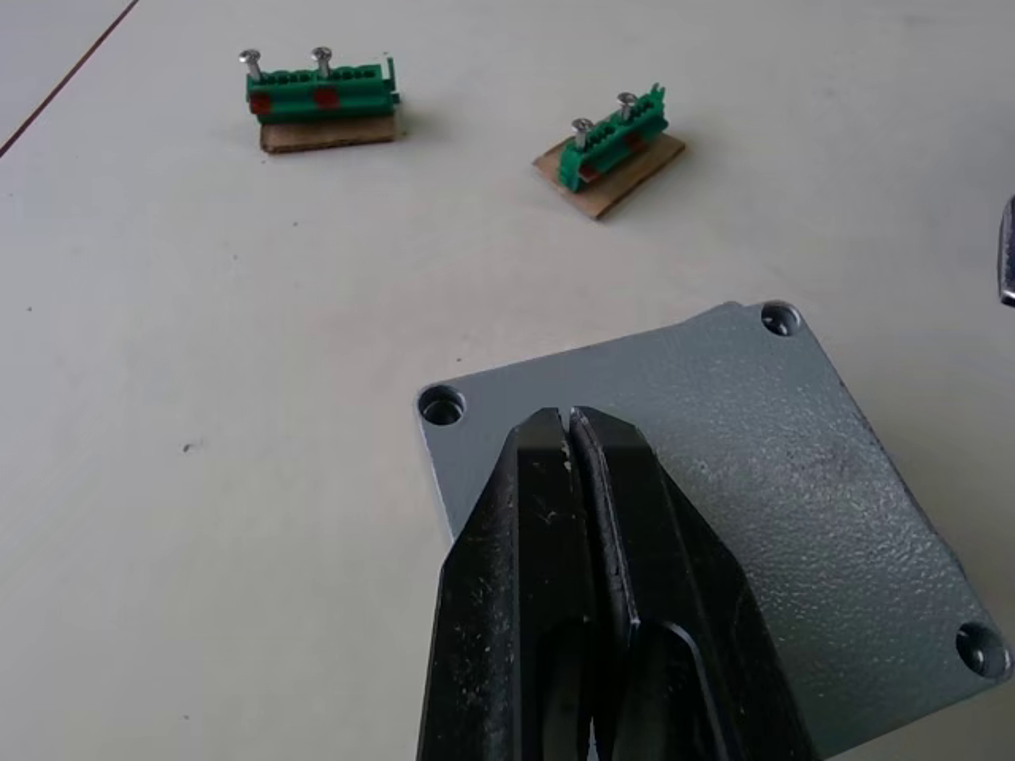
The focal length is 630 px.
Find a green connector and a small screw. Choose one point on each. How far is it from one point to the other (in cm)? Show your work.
Green connector: pixel (614, 138), depth ≈ 20.4 cm
Small screw: pixel (248, 56), depth ≈ 19.2 cm
Gap in the image plane ≈ 11.8 cm
Depth gap = 20.4 - 19.2 = 1.2 cm
Distance = sqrt(gap in the image plane^2 + depth gap^2) = sqrt(11.8^2 + 1.2^2) = 11.9 cm
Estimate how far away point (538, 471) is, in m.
0.075
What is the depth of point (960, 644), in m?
0.098
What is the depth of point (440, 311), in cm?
18.5
